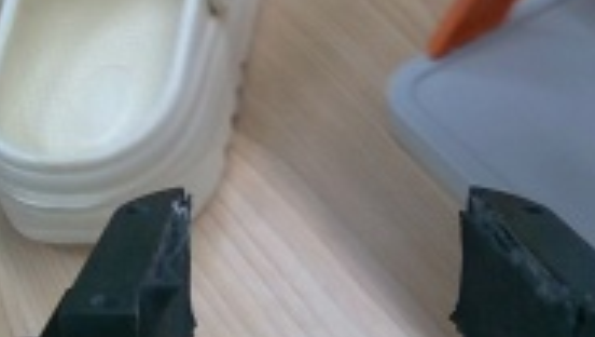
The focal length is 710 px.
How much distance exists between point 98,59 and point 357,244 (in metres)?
0.123

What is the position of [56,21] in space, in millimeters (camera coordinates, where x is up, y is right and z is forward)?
(60, -99, 288)

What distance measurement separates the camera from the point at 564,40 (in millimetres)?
297

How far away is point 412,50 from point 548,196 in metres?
0.094

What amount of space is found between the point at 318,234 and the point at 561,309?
18.0 centimetres

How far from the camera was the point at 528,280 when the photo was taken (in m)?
0.082

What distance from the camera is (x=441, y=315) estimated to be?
232mm

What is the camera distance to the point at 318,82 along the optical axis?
0.988ft

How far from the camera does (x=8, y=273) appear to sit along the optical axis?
0.250 meters

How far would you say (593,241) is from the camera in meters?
0.238

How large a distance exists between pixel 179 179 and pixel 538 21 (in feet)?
0.560

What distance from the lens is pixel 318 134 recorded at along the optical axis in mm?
283

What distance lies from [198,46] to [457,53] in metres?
0.111

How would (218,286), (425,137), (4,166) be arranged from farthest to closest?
(425,137) > (218,286) > (4,166)

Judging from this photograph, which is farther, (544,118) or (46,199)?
(544,118)

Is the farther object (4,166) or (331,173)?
(331,173)

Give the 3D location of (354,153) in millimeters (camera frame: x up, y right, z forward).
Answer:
(5, 22, 276)

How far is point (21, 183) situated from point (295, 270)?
0.314 feet

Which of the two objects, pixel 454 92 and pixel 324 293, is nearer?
pixel 324 293

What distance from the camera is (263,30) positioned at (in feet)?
1.063

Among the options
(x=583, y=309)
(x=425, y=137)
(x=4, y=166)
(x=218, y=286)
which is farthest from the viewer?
(x=425, y=137)

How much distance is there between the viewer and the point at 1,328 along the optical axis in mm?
236

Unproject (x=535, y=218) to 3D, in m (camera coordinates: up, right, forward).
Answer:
(-0.007, 0.031, 0.093)
